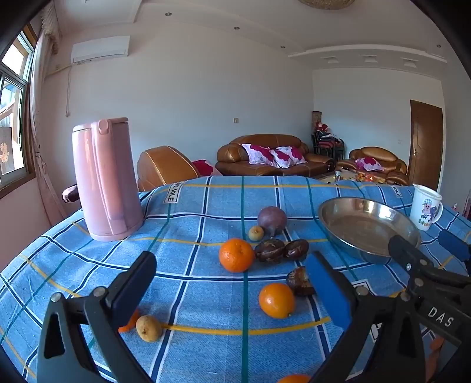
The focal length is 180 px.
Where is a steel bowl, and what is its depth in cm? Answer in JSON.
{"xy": [362, 226], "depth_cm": 30.6}
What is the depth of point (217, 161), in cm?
275.6
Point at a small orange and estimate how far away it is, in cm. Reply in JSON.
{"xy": [277, 301], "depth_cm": 15.3}
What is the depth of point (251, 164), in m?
2.330
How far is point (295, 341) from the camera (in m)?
0.127
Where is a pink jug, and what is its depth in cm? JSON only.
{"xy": [107, 186], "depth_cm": 21.8}
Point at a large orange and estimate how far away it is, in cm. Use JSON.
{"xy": [236, 253], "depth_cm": 22.1}
